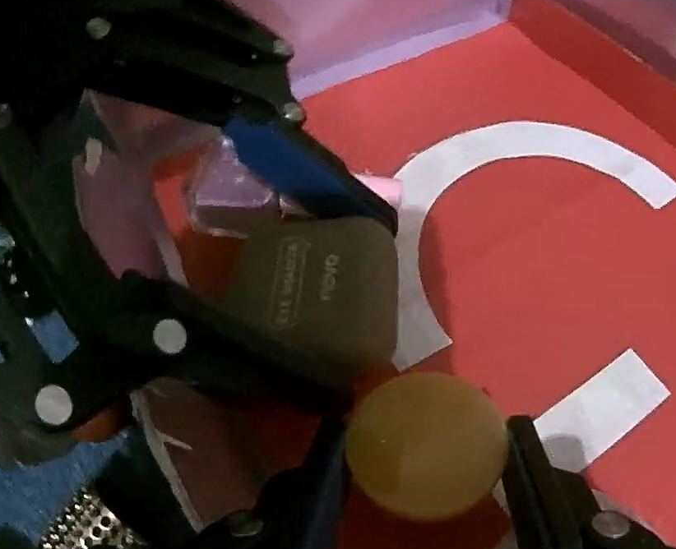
the point at column 48, row 371 z distance from camera: 7.9 cm
Euclidean the point at column 196, row 490–the point at column 379, row 146: 14.9 cm
range the point at column 516, row 342 to the point at column 48, row 371: 12.8 cm
the point at column 324, row 189 camera range: 14.6 cm
range the point at column 324, row 189 to the point at column 373, row 202: 1.5 cm
